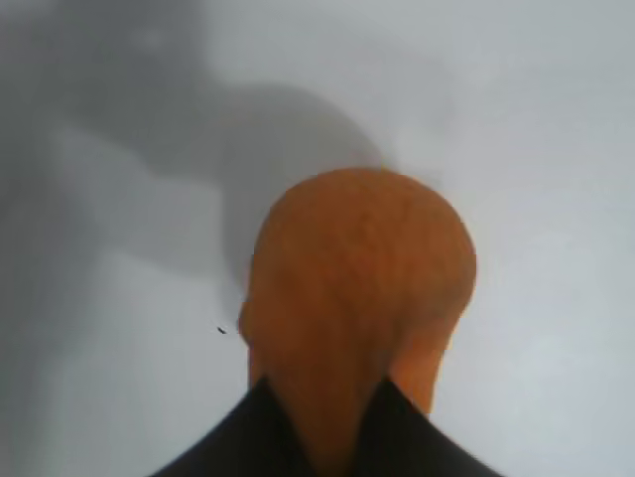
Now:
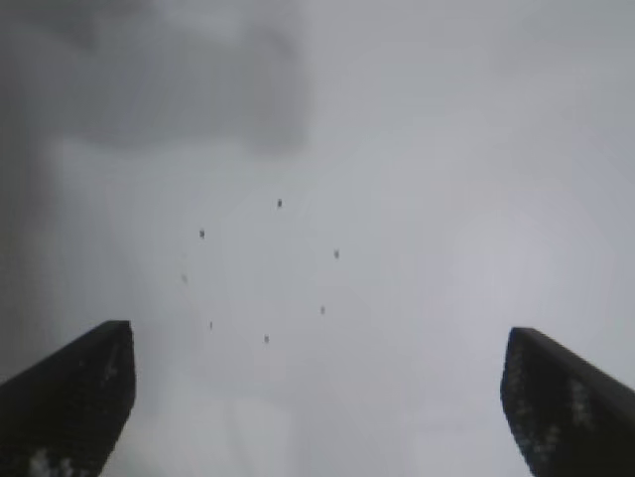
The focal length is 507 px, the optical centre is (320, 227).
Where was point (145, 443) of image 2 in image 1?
out of view
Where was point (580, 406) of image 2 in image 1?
on the gripper
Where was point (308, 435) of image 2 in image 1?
out of view
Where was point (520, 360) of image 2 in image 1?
on the gripper
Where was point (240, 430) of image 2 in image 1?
out of view
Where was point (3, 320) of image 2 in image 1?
out of view
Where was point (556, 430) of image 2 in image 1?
on the gripper
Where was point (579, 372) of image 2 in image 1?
on the gripper
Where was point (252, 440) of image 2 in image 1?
out of view
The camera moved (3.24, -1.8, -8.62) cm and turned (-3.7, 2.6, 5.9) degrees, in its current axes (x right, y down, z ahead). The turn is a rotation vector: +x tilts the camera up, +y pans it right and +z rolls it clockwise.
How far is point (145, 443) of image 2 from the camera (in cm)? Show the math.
In image 1: out of view, so can't triangulate
Depth: about 30.7 cm
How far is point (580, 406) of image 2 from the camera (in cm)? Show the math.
In image 1: it moves with the camera, so can't triangulate
Depth: about 9.2 cm
